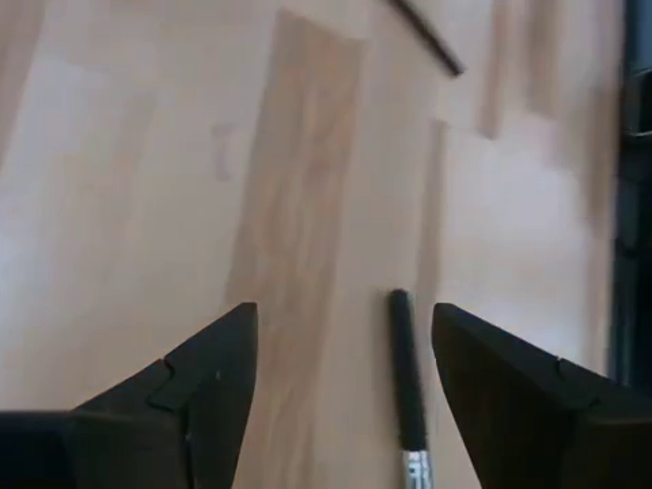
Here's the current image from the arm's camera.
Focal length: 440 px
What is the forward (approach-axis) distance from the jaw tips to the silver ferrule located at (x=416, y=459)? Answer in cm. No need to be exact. about 6 cm
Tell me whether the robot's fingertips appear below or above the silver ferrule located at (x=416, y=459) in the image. above
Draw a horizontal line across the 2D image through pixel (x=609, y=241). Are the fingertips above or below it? below
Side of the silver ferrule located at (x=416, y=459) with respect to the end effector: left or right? right
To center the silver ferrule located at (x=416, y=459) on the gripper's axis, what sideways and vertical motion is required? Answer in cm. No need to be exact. right 4 cm, down 11 cm
